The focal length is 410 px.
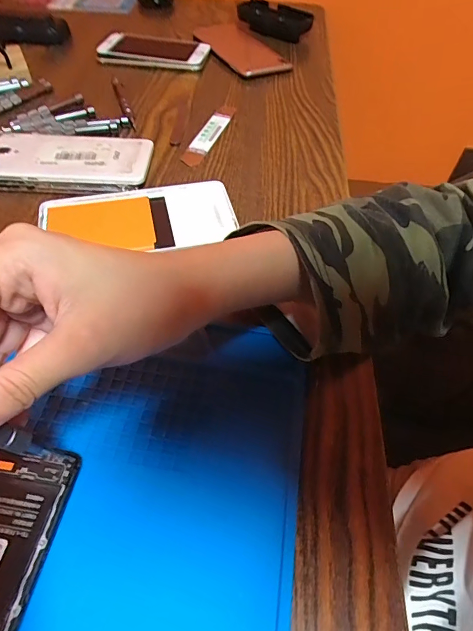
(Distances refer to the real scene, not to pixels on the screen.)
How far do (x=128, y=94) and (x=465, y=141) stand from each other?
0.682 m

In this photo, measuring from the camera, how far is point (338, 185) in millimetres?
378

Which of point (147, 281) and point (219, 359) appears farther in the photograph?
point (219, 359)

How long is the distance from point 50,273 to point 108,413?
10.4 cm

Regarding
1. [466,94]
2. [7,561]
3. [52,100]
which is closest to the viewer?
[7,561]

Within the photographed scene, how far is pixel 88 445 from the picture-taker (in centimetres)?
22.1

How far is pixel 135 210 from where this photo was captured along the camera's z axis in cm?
34.0

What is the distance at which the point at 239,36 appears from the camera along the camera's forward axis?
1.994 ft

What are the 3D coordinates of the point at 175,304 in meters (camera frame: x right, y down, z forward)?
(-0.026, -0.005, 0.178)

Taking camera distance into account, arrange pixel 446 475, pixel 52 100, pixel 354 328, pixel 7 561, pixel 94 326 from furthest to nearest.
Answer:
pixel 52 100
pixel 446 475
pixel 354 328
pixel 7 561
pixel 94 326

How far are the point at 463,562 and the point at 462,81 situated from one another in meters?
0.651

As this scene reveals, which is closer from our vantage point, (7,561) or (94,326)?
(94,326)

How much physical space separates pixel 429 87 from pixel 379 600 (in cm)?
68.8

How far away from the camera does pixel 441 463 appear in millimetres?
439

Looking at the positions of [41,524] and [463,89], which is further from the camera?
[463,89]

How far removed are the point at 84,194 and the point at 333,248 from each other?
0.229 m

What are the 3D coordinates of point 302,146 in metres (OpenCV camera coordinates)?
(0.067, -0.171, 0.420)

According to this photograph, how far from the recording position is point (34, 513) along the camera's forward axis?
7.79 inches

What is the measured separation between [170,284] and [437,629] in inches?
14.13

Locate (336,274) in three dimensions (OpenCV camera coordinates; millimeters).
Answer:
(56, -23, 232)

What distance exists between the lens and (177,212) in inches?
13.69

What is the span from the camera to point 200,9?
0.663 meters

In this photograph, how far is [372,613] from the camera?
183 mm
